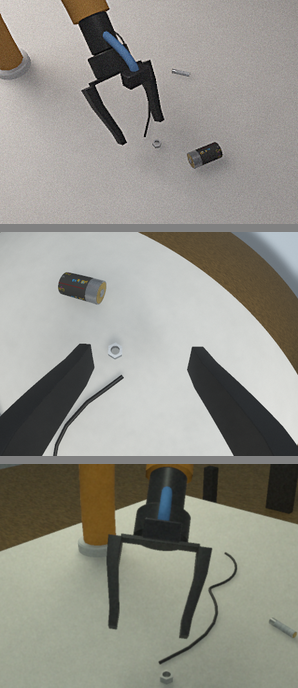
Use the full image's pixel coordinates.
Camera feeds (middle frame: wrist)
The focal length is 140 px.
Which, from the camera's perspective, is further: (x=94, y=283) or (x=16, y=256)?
(x=16, y=256)

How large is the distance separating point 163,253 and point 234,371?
0.25 metres

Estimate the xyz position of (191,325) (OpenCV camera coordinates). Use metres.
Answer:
(0.062, -0.026, 0.201)

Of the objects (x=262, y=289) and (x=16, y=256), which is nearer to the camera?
(x=16, y=256)

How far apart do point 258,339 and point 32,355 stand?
375 mm

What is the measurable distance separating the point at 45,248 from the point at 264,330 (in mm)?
506

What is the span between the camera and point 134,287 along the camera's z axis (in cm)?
20.4

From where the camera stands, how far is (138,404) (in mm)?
153

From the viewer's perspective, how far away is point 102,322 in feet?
0.58

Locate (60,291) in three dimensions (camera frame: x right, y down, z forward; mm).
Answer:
(-121, -69, 160)

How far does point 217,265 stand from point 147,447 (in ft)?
7.59

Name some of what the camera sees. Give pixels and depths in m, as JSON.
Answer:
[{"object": "battery", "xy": [82, 287], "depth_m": 0.154}, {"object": "nut", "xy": [113, 347], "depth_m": 0.164}]

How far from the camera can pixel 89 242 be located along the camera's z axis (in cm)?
22.6

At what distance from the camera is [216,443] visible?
0.493 feet

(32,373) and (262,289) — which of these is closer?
(32,373)

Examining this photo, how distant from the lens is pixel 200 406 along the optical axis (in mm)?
164

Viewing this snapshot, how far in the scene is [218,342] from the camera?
20.1cm

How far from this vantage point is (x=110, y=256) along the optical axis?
219 millimetres
